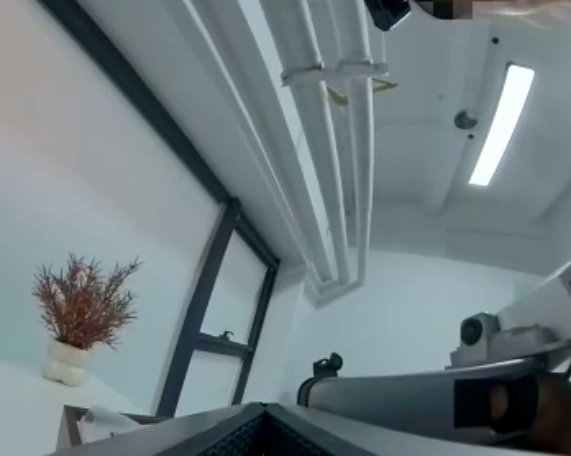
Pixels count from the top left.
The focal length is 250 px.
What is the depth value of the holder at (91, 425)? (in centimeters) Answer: It's about 11.2 centimeters away.
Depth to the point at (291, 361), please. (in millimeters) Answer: I'd estimate 2374 millimeters.
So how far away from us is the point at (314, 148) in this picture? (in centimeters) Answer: 138.8 centimeters, roughly.
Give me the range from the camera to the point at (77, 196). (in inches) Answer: That's 28.7 inches.
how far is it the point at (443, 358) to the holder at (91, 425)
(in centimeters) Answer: About 320.0 centimeters, straight-line.
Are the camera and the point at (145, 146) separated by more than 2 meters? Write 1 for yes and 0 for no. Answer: 0
